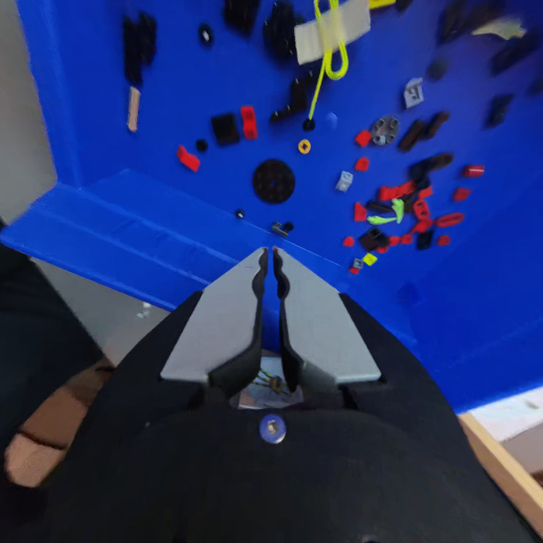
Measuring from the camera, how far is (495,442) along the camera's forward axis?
147 millimetres

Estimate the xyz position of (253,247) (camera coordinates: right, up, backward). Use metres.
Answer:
(-0.014, 0.020, -0.183)

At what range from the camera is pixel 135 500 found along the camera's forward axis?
4.0 cm

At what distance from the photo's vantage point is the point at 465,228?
6.73 inches

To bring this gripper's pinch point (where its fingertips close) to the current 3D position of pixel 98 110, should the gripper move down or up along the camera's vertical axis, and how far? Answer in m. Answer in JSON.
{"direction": "up", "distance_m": 0.085}

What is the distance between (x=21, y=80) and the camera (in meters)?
0.165

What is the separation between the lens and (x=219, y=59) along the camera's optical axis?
0.137 m

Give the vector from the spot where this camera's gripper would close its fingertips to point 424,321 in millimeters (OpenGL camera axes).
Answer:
(122, -54, -29)

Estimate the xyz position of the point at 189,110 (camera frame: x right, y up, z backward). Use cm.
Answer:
(-5.6, 11.0, -15.5)

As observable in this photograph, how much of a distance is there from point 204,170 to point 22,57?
138 mm

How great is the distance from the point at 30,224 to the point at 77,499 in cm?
14.8

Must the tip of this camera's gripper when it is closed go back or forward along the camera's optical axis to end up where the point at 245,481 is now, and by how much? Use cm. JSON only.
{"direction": "back", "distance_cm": 11.0}

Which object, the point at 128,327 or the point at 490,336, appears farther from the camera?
the point at 128,327

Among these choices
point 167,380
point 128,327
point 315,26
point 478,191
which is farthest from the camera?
point 128,327

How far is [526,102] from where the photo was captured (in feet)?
0.414

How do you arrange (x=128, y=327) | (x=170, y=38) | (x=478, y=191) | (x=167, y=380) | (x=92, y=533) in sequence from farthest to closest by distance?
(x=128, y=327) > (x=478, y=191) > (x=170, y=38) > (x=167, y=380) > (x=92, y=533)

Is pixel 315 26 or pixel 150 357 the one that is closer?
pixel 150 357

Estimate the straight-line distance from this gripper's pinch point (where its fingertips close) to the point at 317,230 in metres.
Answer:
0.060

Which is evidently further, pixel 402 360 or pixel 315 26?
pixel 315 26

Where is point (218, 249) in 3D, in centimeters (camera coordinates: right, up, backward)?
(-3.9, 1.6, -16.7)

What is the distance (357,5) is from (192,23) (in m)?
0.091

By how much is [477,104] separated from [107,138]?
230 mm

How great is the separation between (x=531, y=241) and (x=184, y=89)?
234 millimetres

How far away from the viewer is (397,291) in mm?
216

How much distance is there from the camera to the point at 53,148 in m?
0.137

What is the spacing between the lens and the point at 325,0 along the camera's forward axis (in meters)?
0.113

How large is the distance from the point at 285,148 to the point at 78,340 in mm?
444
